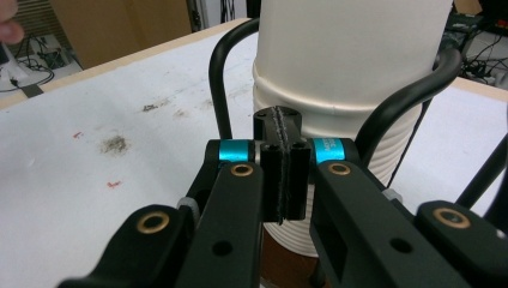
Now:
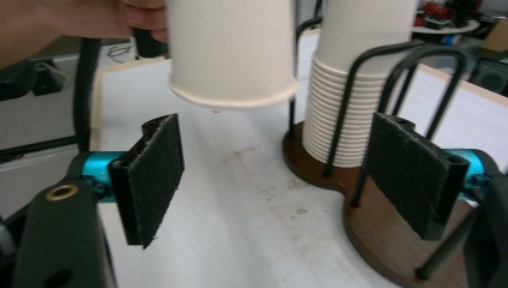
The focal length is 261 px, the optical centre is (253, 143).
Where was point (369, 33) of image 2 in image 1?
[378, 54]
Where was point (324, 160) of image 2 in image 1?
[304, 251]
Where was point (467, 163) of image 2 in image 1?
on the gripper
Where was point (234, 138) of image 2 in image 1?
hidden
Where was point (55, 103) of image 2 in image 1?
out of view
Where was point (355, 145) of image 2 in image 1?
hidden
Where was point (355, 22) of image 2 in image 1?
[346, 34]
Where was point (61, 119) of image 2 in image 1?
out of view
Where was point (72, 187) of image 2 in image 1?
on the gripper
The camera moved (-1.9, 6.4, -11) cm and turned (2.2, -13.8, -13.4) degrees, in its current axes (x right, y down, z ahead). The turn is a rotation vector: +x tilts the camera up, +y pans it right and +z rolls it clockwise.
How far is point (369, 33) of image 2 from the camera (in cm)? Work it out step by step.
Same point in image 1: (378, 54)
Lens distortion: small
Without the rotation = (378, 54) rotated by (-2.2, 13.8, 13.4) degrees = (485, 95)
Shift in x = 485 - 369 = 116 px
Pixels from centre = 485 - 253 = 232 px
Depth = (focal length × move right - pixels from centre × move ahead) / shift = (261 × (-1.9) - 232 × (-11)) / 116 = (-495.9 - (-2552)) / 116 = 2056.1 / 116 = 17.7 cm
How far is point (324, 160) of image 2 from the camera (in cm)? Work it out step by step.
Same point in image 1: (304, 251)
Lens distortion: small
Without the rotation = (304, 251) rotated by (-2.2, 13.8, 13.4) degrees = (344, 288)
Shift in y = 288 - 160 = 128 px
Pixels from centre = 288 - 143 = 145 px
Depth = (focal length × move down - pixels from centre × move ahead) / shift = (261 × 6.4 - 145 × (-11)) / 128 = (1670.4 - (-1595)) / 128 = 3265.4 / 128 = 25.5 cm
